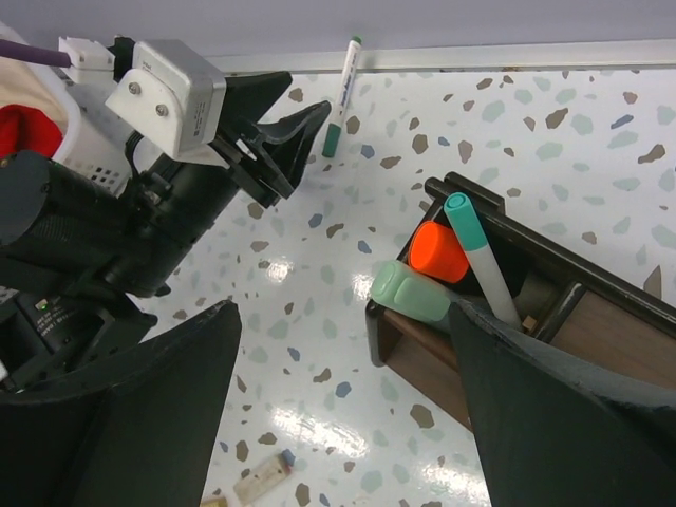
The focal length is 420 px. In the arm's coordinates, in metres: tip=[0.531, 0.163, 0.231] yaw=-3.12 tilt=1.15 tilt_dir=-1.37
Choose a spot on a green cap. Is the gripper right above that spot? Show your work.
Green cap: at (399, 287)
Going straight down, the gripper lands at: (400, 326)
Error right in the image ≈ 0.007 m
Error up in the image ≈ 0.016 m
Image right, in the arm's axes = (cos(yaw), sin(yaw)) = (cos(-3.12), sin(-3.12)) = (-1.000, -0.022)
Image up, in the arm's axes = (-sin(yaw), cos(yaw)) = (0.022, -1.000)
Move = error right × image right + error up × image up = 0.007 × (-1.000, -0.022) + 0.016 × (0.022, -1.000) = (-0.007, -0.016) m
Goal = tip + move = (0.531, 0.163) + (-0.007, -0.016) = (0.524, 0.147) m
Length of the move = √((-0.007)² + (-0.016)²) = 0.017 m
Lined up (within 0.02 m)? 0.017 < 0.02, so yes
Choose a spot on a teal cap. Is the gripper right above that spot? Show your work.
Teal cap: at (458, 208)
Going straight down, the gripper lands at: (400, 326)
Error right in the image ≈ 0.038 m
Error up in the image ≈ 0.049 m
Image right, in the arm's axes = (cos(yaw), sin(yaw)) = (cos(-3.12), sin(-3.12)) = (-1.000, -0.022)
Image up, in the arm's axes = (-sin(yaw), cos(yaw)) = (0.022, -1.000)
Move = error right × image right + error up × image up = 0.038 × (-1.000, -0.022) + 0.049 × (0.022, -1.000) = (-0.037, -0.050) m
Goal = tip + move = (0.531, 0.163) + (-0.037, -0.050) = (0.494, 0.113) m
Length of the move = √((-0.037)² + (-0.050)²) = 0.062 m
Lined up (within 0.02 m)? 0.062 ≥ 0.02, so no
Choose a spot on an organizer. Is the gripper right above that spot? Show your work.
Organizer: at (576, 306)
Going straight down, the gripper lands at: (400, 326)
Error right in the image ≈ 0.085 m
Error up in the image ≈ 0.005 m
Image right, in the arm's axes = (cos(yaw), sin(yaw)) = (cos(-3.12), sin(-3.12)) = (-1.000, -0.022)
Image up, in the arm's axes = (-sin(yaw), cos(yaw)) = (0.022, -1.000)
Move = error right × image right + error up × image up = 0.085 × (-1.000, -0.022) + 0.005 × (0.022, -1.000) = (-0.085, -0.007) m
Goal = tip + move = (0.531, 0.163) + (-0.085, -0.007) = (0.446, 0.156) m
Length of the move = √((-0.085)² + (-0.007)²) = 0.085 m
Lined up (within 0.02 m)? 0.085 ≥ 0.02, so no
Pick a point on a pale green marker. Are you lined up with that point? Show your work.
Pale green marker: at (351, 73)
Going straight down, the gripper lands at: (400, 326)
Error right in the image ≈ -0.069 m
Error up in the image ≈ 0.259 m
Image right, in the arm's axes = (cos(yaw), sin(yaw)) = (cos(-3.12), sin(-3.12)) = (-1.000, -0.022)
Image up, in the arm's axes = (-sin(yaw), cos(yaw)) = (0.022, -1.000)
Move = error right × image right + error up × image up = -0.069 × (-1.000, -0.022) + 0.259 × (0.022, -1.000) = (0.075, -0.257) m
Goal = tip + move = (0.531, 0.163) + (0.075, -0.257) = (0.606, -0.094) m
Length of the move = √(0.075² + (-0.257)²) = 0.268 m
Lined up (within 0.02 m)? 0.268 ≥ 0.02, so no
